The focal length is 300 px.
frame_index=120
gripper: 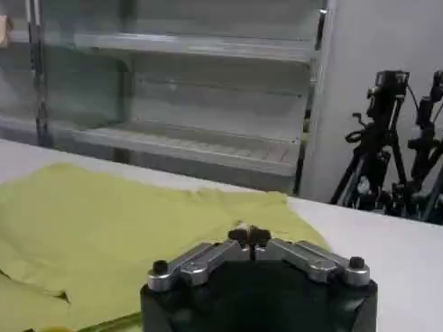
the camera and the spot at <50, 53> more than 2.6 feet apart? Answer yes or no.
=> yes
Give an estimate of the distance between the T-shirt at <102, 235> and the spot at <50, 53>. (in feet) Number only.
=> 3.3
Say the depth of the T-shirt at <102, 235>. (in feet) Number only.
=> 1.2
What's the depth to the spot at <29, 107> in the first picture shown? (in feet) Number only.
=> 5.6
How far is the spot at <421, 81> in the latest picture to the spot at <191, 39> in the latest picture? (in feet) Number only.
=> 3.4
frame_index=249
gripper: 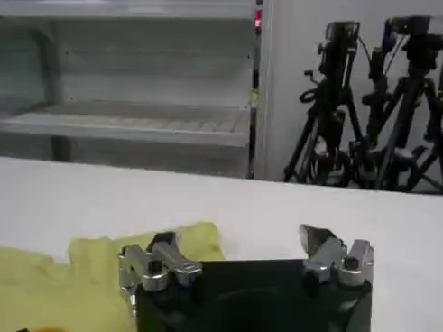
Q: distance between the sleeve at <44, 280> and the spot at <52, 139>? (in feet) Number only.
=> 4.3
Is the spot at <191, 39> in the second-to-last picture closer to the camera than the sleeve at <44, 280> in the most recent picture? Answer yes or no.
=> no
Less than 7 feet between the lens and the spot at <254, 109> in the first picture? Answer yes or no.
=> yes
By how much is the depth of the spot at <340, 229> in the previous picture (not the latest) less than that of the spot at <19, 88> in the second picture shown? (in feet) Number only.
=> 2.6
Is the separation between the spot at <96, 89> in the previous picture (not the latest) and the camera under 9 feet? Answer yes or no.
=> yes
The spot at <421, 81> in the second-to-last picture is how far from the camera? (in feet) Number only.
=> 4.1
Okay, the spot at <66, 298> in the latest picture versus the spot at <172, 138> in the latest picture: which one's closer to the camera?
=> spot at <66, 298> in the latest picture
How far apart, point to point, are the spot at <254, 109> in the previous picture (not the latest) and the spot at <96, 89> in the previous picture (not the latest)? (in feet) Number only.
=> 2.3
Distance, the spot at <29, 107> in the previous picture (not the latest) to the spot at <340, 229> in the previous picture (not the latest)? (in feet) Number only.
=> 6.0
